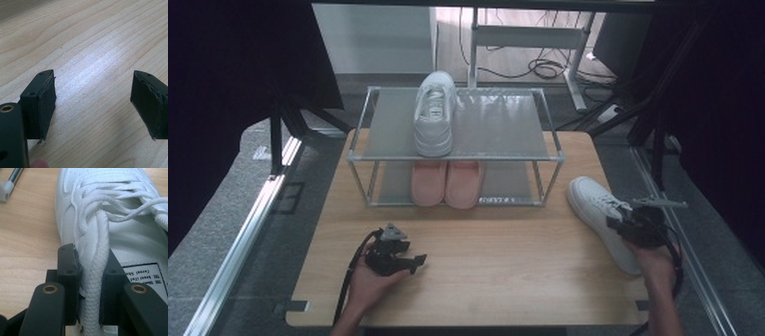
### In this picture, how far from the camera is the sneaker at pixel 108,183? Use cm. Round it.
14

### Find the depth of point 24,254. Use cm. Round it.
20

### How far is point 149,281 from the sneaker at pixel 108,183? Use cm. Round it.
8

